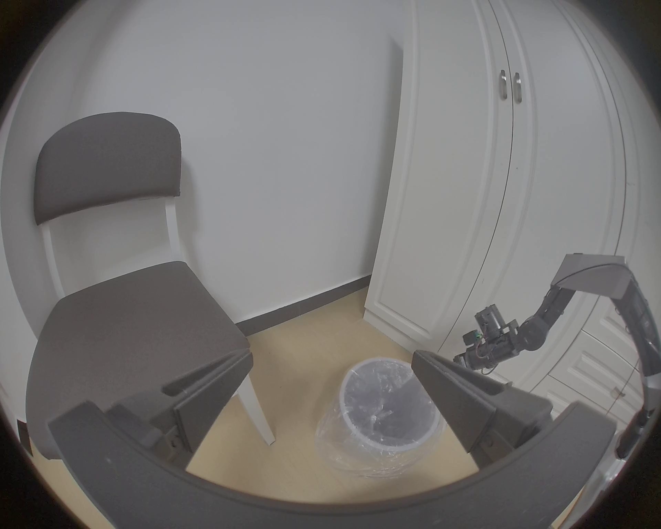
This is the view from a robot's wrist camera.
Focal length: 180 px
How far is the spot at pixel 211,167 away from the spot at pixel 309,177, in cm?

Around 35.1 cm, point to point.

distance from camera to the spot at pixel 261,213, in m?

The camera is 0.573 m from the spot at pixel 261,213.

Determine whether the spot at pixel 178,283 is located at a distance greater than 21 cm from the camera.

Yep.

